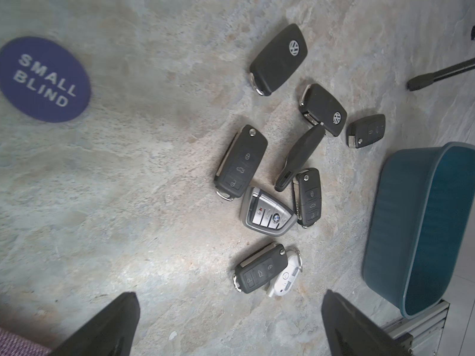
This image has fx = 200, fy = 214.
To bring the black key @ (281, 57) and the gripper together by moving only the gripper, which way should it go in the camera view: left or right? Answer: right
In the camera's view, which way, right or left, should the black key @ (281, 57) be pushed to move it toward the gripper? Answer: left
